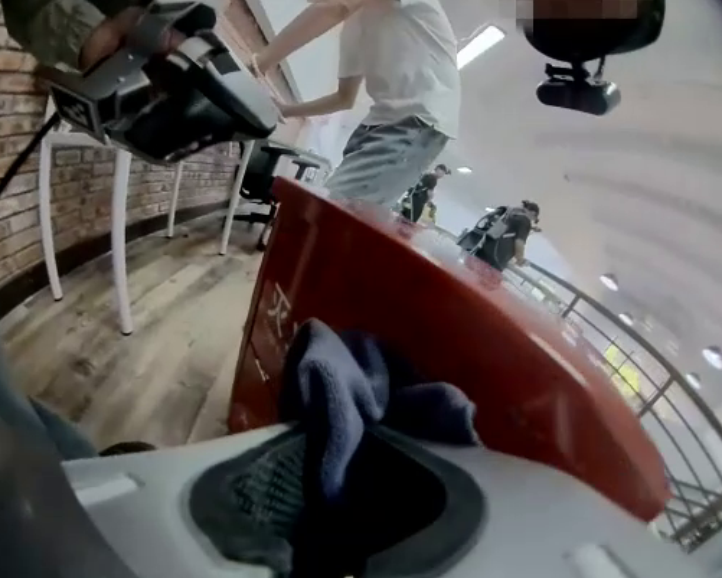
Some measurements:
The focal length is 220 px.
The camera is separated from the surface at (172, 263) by 82 centimetres.
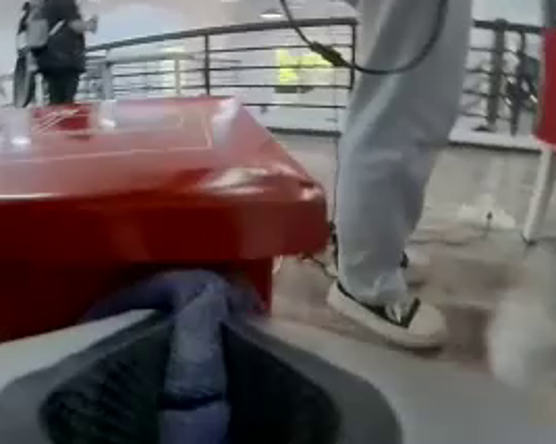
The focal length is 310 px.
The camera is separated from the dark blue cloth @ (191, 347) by 10 centimetres.
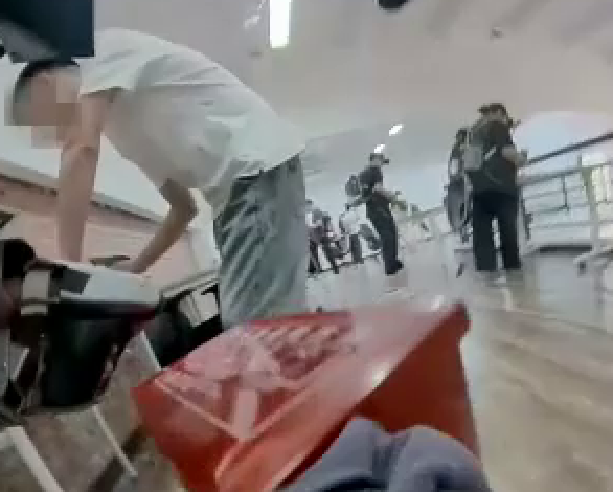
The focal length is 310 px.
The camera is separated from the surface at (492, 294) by 192 centimetres.
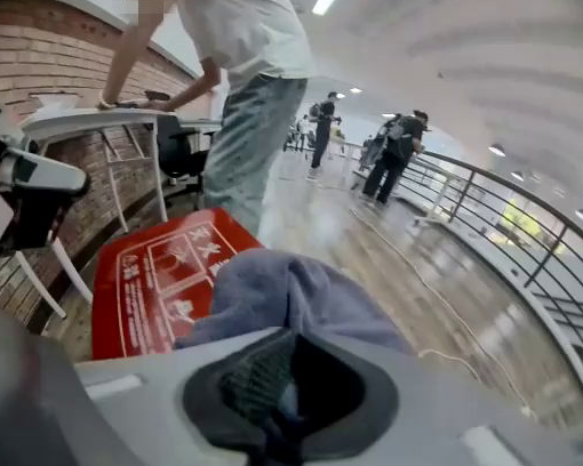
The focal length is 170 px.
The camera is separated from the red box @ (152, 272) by 14 centimetres.
